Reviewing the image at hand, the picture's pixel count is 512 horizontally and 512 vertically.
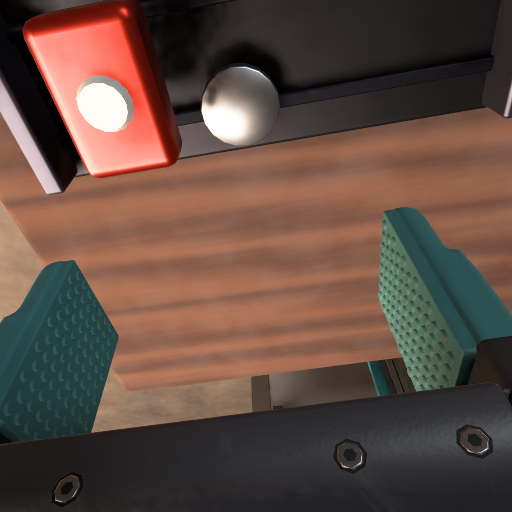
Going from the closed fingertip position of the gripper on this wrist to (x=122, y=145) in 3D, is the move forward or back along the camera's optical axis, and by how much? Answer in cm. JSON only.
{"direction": "forward", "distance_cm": 10.2}

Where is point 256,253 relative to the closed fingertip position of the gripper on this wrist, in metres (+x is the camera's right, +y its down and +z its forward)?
(0.007, -0.011, 0.265)

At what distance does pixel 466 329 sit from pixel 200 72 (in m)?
0.255

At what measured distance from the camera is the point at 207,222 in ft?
1.217

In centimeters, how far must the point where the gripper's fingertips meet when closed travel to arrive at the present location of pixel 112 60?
14.9

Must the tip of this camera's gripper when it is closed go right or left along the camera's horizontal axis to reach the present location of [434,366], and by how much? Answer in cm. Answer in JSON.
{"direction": "right", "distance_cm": 4.8}

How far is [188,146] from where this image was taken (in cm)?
30.8

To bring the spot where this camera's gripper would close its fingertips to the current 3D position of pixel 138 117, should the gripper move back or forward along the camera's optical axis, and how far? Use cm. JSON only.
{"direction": "forward", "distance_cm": 9.2}

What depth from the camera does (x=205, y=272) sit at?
409mm

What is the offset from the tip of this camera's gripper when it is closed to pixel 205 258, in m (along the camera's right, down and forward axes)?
(-0.045, -0.006, 0.267)

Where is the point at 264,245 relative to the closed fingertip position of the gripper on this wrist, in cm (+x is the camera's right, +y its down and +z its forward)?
(1.5, -1.8, 25.9)

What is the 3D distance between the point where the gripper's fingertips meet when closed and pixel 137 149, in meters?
0.142

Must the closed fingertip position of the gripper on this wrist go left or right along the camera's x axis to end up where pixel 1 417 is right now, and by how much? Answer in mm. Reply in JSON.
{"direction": "left", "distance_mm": 47}

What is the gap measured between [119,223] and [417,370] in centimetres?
32.0

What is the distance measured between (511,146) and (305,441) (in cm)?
36.7

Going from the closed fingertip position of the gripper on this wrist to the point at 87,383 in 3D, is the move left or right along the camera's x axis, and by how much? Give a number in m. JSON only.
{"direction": "left", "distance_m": 0.044}

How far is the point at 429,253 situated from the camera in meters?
0.097

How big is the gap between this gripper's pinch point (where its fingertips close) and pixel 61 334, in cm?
5.4

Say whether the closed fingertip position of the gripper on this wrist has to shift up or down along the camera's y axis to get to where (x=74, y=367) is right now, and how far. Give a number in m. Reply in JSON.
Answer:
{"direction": "down", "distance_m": 0.024}

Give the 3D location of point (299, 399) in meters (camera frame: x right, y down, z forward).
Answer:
(0.129, 0.425, 1.163)
